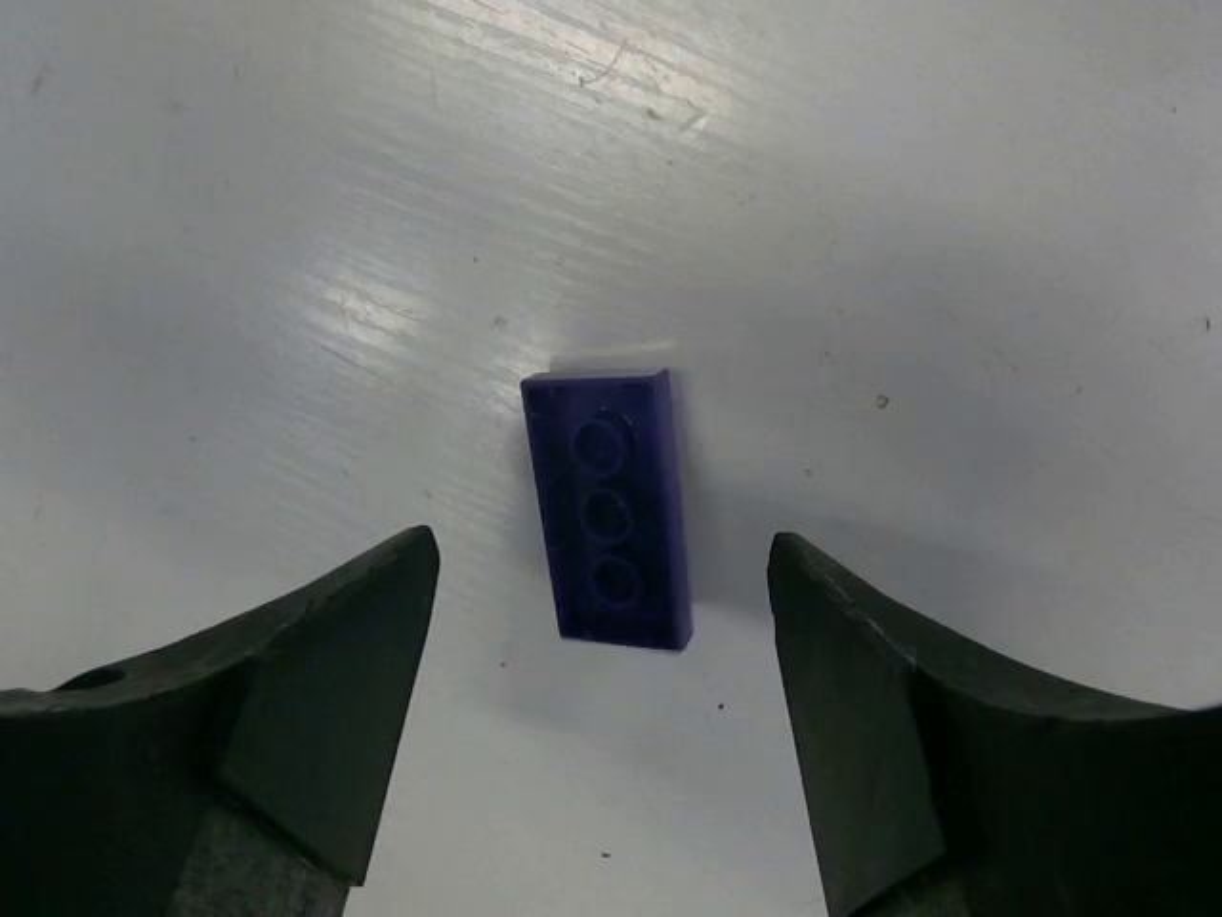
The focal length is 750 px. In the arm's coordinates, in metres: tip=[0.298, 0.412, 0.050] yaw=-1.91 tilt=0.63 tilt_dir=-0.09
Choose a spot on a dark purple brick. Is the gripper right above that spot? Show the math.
Dark purple brick: at (611, 507)
Where the gripper would land: (616, 518)
Gap right in the picture ≈ -0.001 m
Gap up in the picture ≈ 0.002 m
Picture right, in the arm's axes = (cos(yaw), sin(yaw)) = (cos(-1.91), sin(-1.91)) = (-0.333, -0.943)
Picture up, in the arm's axes = (-sin(yaw), cos(yaw)) = (0.943, -0.333)
Move = gap right · picture right + gap up · picture up = -0.001 · (-0.333, -0.943) + 0.002 · (0.943, -0.333) = (0.002, 0.000) m
Target = tip + move = (0.298, 0.412) + (0.002, 0.000) = (0.300, 0.412) m
Distance to move = √(0.002² + 0.000²) = 0.002 m
Lined up (within 0.02 m)? 0.002 < 0.02, so yes
